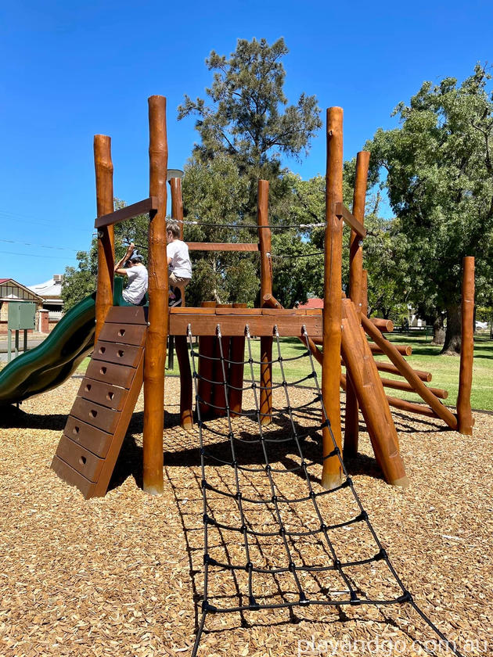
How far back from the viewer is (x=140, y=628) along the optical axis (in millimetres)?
2680

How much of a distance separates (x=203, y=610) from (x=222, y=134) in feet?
101

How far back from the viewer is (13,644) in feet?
8.34

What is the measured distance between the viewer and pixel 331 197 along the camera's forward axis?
15.1ft

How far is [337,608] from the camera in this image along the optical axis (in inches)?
114

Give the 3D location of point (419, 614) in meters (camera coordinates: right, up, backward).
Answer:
(0.95, -1.58, -2.86)

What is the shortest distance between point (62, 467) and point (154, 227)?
8.02 feet

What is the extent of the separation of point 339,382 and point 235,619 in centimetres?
234

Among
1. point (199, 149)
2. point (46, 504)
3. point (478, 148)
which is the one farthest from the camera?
point (199, 149)

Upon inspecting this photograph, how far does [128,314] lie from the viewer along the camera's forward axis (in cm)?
477

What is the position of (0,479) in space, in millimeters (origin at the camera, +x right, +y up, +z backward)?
(-2336, -1437, -4906)

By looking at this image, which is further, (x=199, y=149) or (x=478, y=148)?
(x=199, y=149)

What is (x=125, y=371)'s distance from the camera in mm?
4512

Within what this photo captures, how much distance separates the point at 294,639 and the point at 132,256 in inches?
173

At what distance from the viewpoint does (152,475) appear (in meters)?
4.51

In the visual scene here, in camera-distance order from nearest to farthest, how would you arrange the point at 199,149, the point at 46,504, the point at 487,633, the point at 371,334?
the point at 487,633, the point at 46,504, the point at 371,334, the point at 199,149

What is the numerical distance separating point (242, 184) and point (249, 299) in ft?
18.3

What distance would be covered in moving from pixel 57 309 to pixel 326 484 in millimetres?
64876

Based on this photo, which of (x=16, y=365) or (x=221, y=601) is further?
(x=16, y=365)

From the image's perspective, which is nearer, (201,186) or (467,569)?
(467,569)

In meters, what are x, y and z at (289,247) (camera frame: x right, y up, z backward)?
(2.16, 4.10, -26.17)

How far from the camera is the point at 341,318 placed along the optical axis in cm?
481

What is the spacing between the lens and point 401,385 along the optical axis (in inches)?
290
